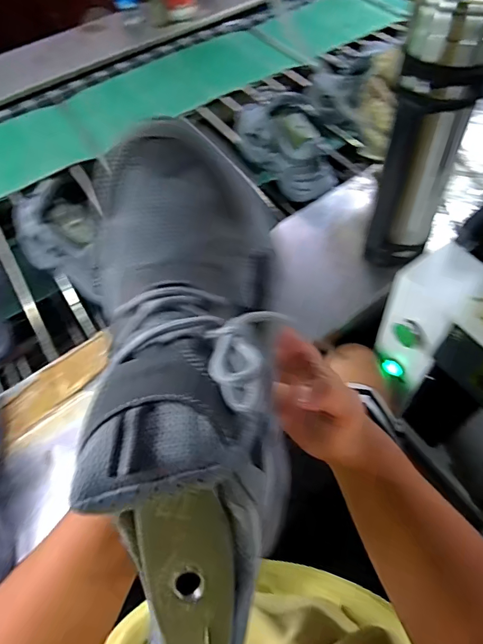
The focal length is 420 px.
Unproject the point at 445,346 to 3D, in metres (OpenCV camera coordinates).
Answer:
(0.272, 0.030, 0.529)

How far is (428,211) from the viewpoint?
616 millimetres

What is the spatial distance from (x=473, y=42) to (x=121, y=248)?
0.446 metres

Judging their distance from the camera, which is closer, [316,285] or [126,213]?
[126,213]

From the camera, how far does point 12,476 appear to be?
63.0cm

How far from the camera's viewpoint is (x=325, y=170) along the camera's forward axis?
79.3 cm

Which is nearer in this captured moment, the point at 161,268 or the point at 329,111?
the point at 161,268

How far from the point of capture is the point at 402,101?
46.5 centimetres

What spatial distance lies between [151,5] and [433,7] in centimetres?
105.7

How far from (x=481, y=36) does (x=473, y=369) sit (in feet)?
1.268

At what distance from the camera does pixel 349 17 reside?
1.212 m

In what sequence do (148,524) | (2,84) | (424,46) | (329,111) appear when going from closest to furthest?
(148,524), (424,46), (329,111), (2,84)

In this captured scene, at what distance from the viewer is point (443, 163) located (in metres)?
0.539

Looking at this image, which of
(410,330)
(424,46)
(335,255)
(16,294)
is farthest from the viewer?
(16,294)

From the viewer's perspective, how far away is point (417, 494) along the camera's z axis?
332 mm

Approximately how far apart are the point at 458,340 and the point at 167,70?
1063 mm

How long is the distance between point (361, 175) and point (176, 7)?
32.90 inches

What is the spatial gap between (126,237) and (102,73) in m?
1.193

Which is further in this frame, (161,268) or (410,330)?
(410,330)

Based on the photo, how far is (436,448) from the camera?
2.527 ft

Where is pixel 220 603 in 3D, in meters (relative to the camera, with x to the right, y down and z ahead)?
(-0.008, 0.130, 0.207)

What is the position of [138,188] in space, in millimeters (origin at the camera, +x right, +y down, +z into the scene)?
(-55, -74, 229)

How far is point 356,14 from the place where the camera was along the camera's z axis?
121.3 centimetres
